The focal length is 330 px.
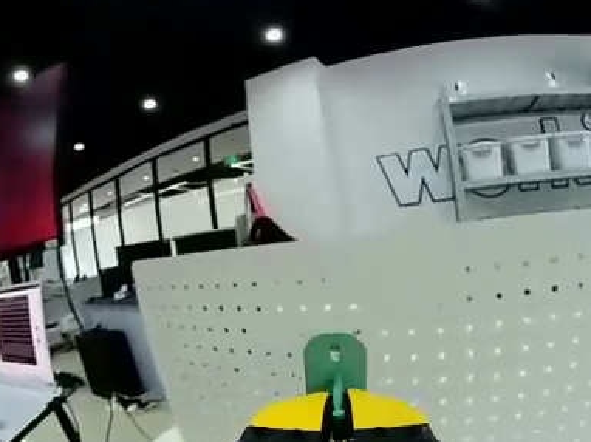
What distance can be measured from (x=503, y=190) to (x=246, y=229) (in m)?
2.137

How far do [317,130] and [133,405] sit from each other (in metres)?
2.583

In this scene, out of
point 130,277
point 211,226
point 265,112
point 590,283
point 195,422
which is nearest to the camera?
point 590,283

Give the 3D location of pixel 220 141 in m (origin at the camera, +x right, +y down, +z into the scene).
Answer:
(-0.938, -0.981, 3.894)

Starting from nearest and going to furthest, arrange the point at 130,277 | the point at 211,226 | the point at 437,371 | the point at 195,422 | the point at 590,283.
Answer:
the point at 590,283 < the point at 437,371 < the point at 195,422 < the point at 130,277 < the point at 211,226

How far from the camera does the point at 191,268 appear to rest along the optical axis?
1.214ft

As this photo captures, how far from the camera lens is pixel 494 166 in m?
1.783

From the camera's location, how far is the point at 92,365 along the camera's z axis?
2080 millimetres

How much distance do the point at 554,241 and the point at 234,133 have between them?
3.860 m

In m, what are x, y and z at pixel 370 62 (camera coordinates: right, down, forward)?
(0.632, -1.439, 2.644)

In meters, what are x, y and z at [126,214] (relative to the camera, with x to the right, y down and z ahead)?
(-2.765, -0.145, 4.820)

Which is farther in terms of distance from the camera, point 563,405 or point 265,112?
point 265,112

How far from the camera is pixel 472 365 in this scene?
23.8 cm

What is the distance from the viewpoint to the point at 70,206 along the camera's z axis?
5521mm

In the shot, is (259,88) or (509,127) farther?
(259,88)

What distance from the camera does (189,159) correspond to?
13.565 feet

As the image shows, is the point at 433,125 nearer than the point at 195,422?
No

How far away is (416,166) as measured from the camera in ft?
8.205

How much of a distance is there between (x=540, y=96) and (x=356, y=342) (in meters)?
2.412

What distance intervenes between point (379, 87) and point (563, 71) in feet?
5.578

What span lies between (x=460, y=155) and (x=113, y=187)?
5114mm

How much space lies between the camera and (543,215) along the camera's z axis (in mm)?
207

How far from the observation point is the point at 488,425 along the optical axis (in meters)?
0.229
